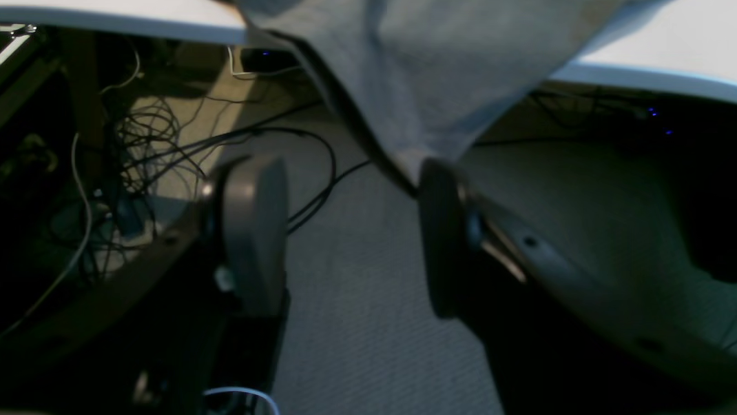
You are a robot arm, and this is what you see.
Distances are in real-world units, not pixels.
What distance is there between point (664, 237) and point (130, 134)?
1457 mm
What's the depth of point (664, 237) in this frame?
994 mm
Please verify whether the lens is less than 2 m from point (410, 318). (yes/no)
yes
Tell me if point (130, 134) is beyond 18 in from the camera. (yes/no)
yes
